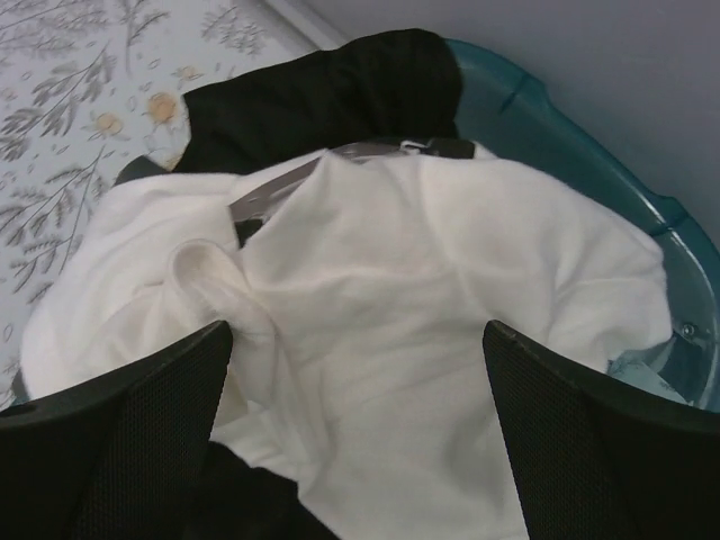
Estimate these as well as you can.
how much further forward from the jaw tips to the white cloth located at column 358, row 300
1.0 cm
